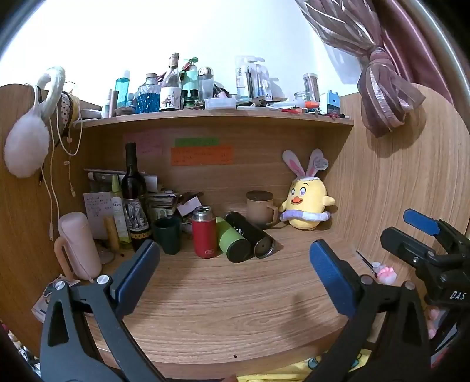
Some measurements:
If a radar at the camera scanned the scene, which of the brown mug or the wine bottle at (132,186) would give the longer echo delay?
the brown mug
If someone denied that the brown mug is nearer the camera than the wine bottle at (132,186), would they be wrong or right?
right
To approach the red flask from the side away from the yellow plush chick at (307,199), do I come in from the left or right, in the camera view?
left
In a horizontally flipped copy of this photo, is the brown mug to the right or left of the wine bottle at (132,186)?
left
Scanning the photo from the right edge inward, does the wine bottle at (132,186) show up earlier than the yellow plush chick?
no
